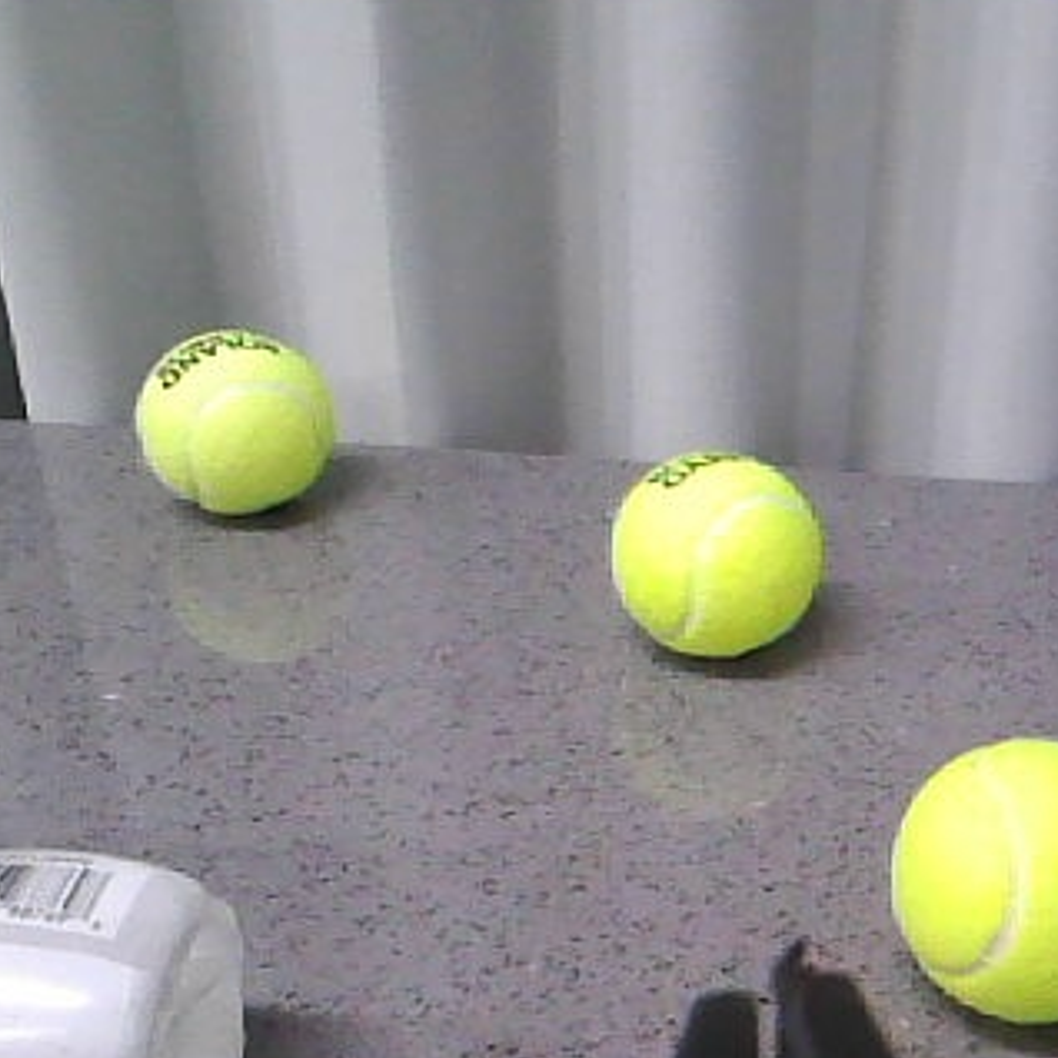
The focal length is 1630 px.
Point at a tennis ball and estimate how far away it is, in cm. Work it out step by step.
Pixel: (1036, 863)
Opposite edges: (1036, 740), (1036, 1023)
Apparent size = 1023 - 740 = 283 px
Actual size ≈ 6.5 cm
Distance from the camera = focal length · actual size / apparent size = 1630 · 6.5 / 283 = 37.4 cm
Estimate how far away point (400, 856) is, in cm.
44.5
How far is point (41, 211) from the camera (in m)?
0.649
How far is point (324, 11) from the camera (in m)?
0.594
